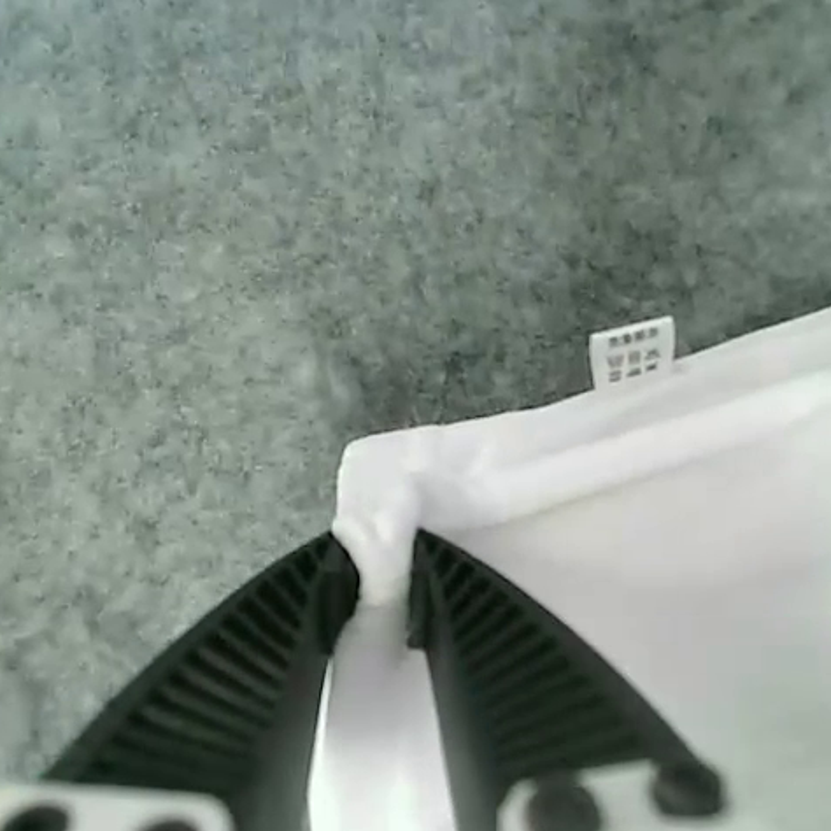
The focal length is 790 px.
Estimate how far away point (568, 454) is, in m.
0.14
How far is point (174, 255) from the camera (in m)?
0.16
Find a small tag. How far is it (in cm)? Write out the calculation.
Location: (632, 351)
Edge pixels: (591, 364), (673, 345)
Span in the image = sqrt((673 - 591)**2 + (364 - 345)**2) = 84 px
Real span ~ 1.5 cm
Depth = focal length * real span / span in the image = 790 * 1.5 / 84 = 14.1 cm
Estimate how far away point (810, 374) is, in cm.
13.3
